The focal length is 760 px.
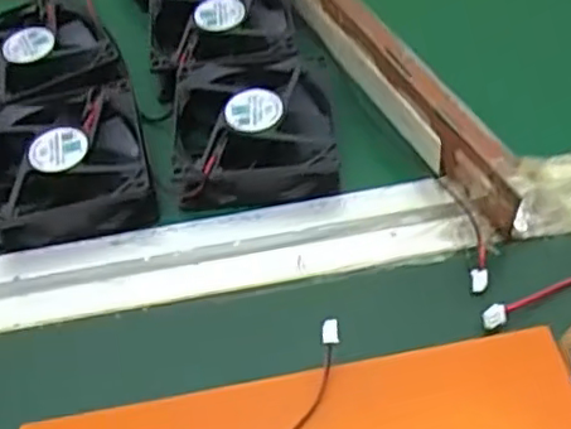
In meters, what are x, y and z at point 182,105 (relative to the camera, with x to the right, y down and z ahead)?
(-0.053, -0.056, 0.388)

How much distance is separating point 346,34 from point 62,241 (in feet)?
0.594

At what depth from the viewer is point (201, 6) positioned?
0.429 m

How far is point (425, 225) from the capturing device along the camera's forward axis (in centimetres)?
34.9

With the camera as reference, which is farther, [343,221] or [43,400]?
[43,400]

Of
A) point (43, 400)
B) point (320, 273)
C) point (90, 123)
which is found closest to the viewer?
point (320, 273)

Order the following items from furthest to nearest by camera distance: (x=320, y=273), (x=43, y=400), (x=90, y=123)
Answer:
(x=43, y=400) → (x=90, y=123) → (x=320, y=273)

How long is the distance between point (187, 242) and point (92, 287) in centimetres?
4.7

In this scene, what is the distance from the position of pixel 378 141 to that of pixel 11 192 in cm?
18.3

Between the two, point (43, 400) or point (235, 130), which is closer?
point (235, 130)

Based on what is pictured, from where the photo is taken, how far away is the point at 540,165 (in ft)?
1.177

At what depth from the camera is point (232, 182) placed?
1.163ft

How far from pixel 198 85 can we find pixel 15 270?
0.129m

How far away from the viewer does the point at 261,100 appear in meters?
0.377

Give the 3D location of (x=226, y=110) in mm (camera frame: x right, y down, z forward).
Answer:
(-29, -51, 374)

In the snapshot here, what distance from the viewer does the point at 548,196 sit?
13.73 inches

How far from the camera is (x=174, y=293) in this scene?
1.101ft

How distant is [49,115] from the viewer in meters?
0.392

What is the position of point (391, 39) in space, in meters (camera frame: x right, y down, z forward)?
(0.059, -0.098, 0.426)

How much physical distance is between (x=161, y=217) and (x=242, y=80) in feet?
0.281

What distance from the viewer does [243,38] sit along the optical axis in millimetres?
421

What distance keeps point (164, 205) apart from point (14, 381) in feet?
0.460

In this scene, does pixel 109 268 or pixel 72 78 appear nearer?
pixel 109 268
